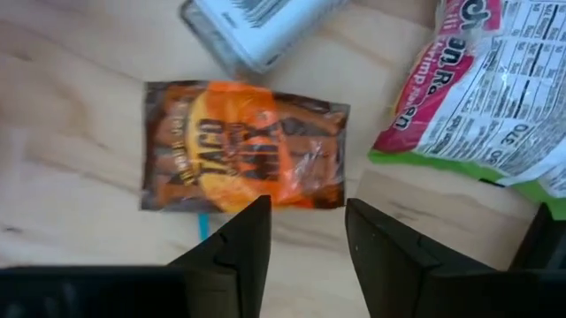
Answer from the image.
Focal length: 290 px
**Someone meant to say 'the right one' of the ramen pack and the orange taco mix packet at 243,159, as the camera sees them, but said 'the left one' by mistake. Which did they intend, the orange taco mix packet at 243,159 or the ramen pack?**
The ramen pack

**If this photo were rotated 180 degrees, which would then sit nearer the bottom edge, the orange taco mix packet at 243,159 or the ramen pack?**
The ramen pack

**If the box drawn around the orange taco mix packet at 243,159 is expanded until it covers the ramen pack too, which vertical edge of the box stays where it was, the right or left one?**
Left

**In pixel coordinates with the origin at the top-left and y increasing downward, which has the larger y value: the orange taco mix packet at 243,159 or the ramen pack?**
The orange taco mix packet

